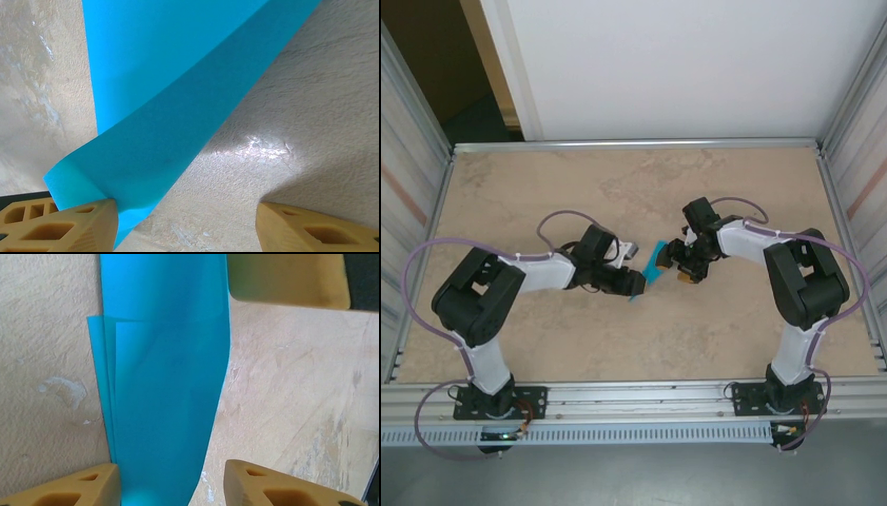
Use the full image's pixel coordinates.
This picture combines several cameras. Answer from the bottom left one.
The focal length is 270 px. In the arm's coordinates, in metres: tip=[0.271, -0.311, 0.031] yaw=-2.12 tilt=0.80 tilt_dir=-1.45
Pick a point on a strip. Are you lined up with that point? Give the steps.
Strip: pixel (163, 349)
Where the gripper would land if lowered vertically: (158, 467)
Offset right in the image ≈ -0.002 m
Offset up in the image ≈ 0.043 m
Image right, in the arm's axes = (cos(yaw), sin(yaw)) = (cos(-2.12), sin(-2.12)) = (-0.522, -0.853)
Image up, in the arm's axes = (-sin(yaw), cos(yaw)) = (0.853, -0.522)
Move = offset right * image right + offset up * image up = -0.002 * (-0.522, -0.853) + 0.043 * (0.853, -0.522) = (0.038, -0.021) m
New position = tip + move = (0.271, -0.311) + (0.038, -0.021) = (0.309, -0.332) m
Distance to move = sqrt(0.038^2 + (-0.021)^2) = 0.043 m
Lined up (within 0.02 m)? 0.043 >= 0.02, so no
